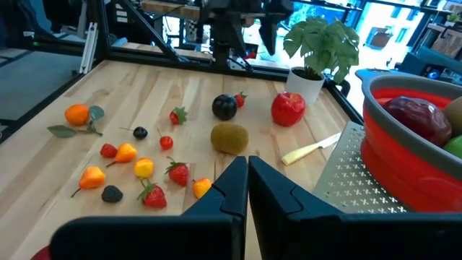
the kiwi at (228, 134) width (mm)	71
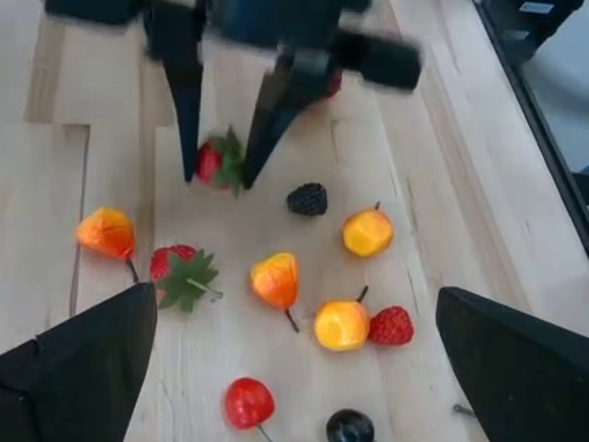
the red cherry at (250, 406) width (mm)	24
